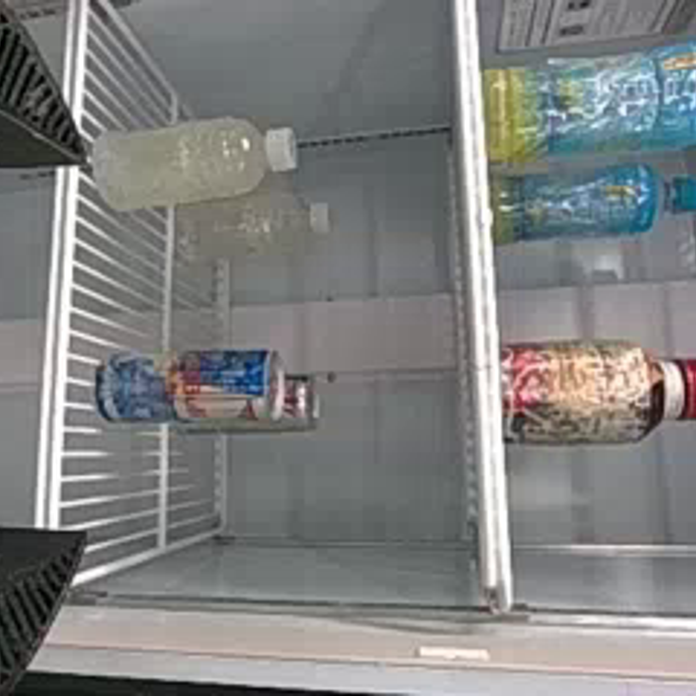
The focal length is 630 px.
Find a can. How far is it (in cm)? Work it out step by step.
Position in the image: (224, 384)
Endpoints: (226, 352), (226, 419)
Size in pixels = 419 - 352 = 67 px
Physical size ≈ 4.8 cm
Depth = focal length × physical size / size in pixels = 630 × 4.8 / 67 = 45.1 cm
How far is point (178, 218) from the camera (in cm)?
62.9
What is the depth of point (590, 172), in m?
0.55
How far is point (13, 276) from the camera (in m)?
0.87
